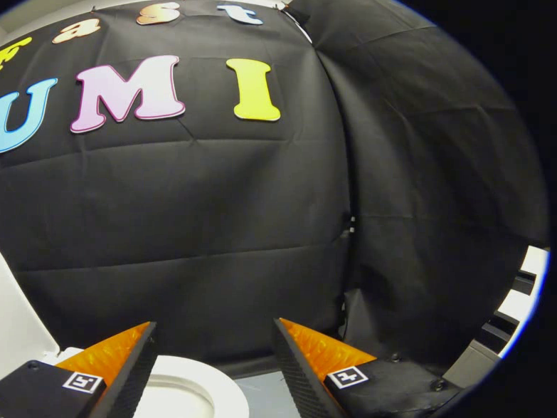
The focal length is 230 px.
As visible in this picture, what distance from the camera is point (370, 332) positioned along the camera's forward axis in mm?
764

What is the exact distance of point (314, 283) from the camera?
2.583 feet

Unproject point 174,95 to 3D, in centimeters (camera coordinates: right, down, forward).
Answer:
(-27.9, -40.6, 57.6)

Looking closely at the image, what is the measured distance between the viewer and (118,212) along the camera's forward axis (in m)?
0.508

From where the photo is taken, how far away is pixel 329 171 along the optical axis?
80.9 cm

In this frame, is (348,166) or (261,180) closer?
(261,180)

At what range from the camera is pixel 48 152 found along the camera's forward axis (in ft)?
1.322

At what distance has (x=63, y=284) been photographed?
1.364 feet

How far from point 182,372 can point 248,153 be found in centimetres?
67.3

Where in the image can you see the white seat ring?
(224, 399)

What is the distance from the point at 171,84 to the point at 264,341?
103.7cm

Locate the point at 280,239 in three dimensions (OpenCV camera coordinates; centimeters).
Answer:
(0.8, 10.7, 72.0)

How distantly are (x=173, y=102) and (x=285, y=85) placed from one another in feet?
1.346

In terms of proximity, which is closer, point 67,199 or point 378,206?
point 67,199

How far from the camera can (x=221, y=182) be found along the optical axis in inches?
25.14

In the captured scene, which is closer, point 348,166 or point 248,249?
point 248,249

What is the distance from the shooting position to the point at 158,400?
272mm

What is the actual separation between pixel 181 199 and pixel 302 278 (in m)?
0.491
